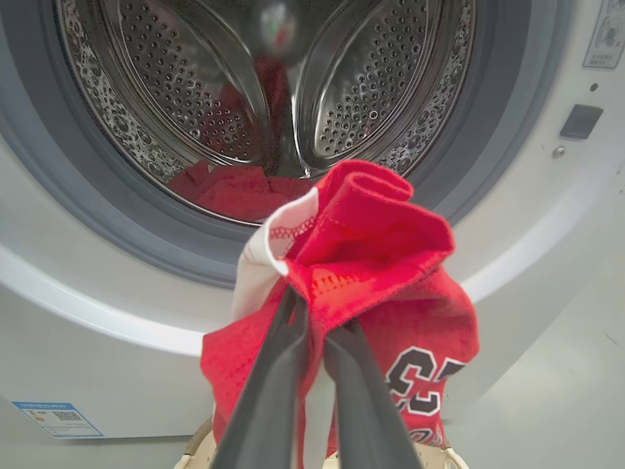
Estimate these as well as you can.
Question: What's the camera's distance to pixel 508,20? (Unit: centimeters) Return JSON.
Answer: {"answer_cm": 18.9}

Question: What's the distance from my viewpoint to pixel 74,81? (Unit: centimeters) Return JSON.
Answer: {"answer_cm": 22.0}

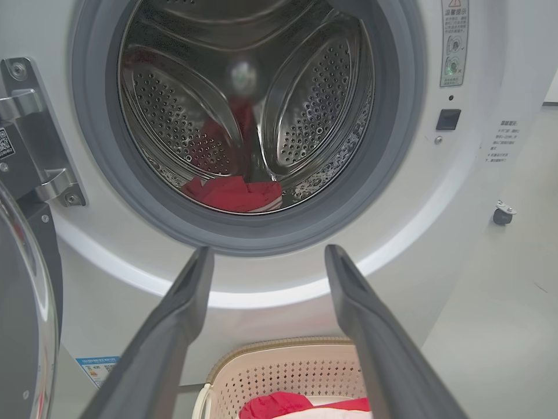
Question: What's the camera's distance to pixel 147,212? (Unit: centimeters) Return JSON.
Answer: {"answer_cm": 33.0}

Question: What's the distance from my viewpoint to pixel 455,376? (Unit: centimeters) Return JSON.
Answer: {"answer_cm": 60.1}

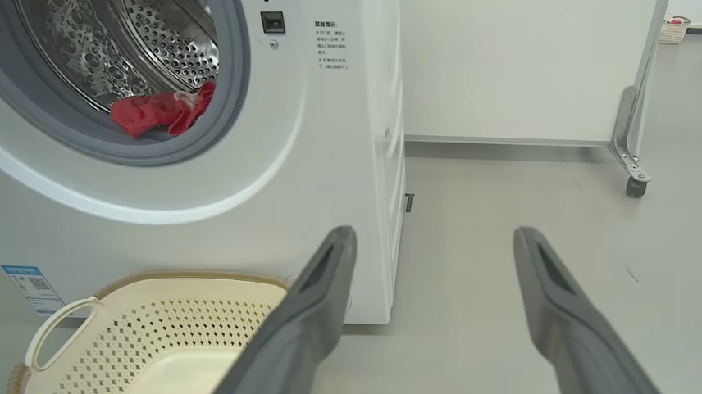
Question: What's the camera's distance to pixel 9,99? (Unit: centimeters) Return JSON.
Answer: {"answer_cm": 55.1}

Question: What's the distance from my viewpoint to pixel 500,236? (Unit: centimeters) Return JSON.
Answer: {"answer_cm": 86.1}

